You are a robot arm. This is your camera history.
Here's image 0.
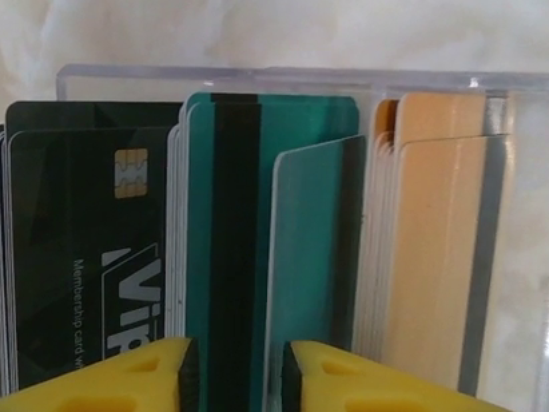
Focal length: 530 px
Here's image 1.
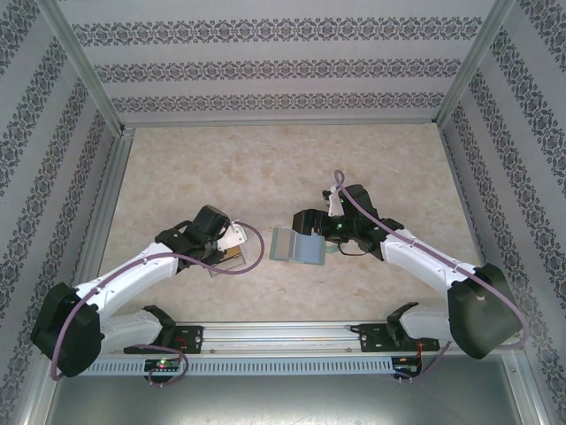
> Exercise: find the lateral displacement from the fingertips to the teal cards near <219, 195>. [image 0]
4 mm to the left.
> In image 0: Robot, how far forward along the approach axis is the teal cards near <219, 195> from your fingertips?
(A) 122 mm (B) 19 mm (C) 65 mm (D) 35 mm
(B) 19 mm
